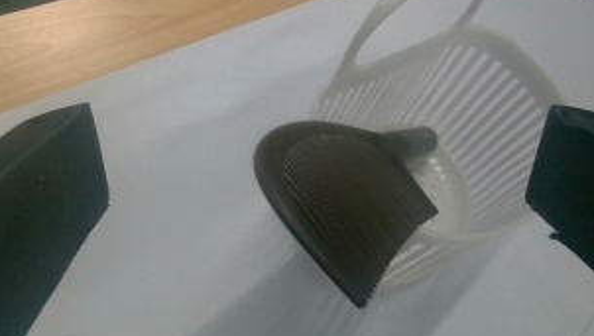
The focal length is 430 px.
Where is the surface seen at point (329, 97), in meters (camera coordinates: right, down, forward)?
(0.014, -0.031, 0.190)

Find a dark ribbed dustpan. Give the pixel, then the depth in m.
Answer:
(345, 205), 0.121 m

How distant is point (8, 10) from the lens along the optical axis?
3.370 ft

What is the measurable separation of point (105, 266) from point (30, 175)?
0.166 meters

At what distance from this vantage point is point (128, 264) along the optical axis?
0.216 metres

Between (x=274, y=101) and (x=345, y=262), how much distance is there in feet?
0.671

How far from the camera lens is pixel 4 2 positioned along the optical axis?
1.035m

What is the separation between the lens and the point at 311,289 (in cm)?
23.2

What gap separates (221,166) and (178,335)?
97 mm

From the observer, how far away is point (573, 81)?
0.382 m

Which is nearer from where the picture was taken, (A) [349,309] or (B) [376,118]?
(A) [349,309]

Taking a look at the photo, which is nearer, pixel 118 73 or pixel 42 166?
pixel 42 166

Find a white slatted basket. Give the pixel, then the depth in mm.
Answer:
(480, 109), 252 mm

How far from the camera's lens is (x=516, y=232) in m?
0.284

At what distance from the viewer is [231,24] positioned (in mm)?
345

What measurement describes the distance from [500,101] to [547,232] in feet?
0.359

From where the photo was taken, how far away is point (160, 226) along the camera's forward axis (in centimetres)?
22.9

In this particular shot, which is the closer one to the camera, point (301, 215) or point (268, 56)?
point (301, 215)

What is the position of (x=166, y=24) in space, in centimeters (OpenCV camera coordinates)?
(-10.2, -11.2, 32.8)
